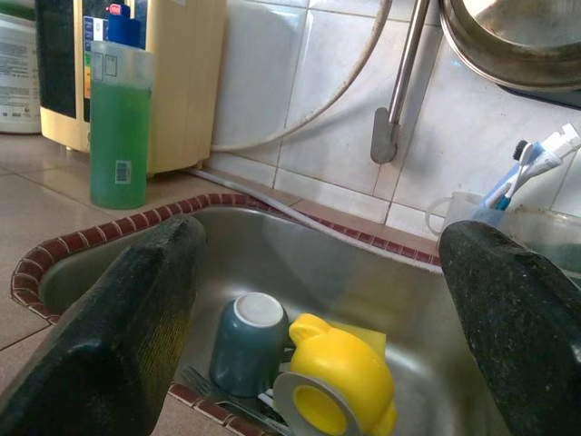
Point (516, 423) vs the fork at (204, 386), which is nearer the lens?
Point (516, 423) is nearer the lens.
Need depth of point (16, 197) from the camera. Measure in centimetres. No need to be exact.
Close to 38 centimetres.
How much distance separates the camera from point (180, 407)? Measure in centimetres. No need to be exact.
Somewhere near 19 centimetres.
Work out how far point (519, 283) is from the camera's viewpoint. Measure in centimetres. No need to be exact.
About 7 centimetres.
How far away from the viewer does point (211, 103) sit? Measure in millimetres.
Approximately 571 millimetres.
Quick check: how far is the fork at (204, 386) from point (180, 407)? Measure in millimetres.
My estimate is 237 millimetres.
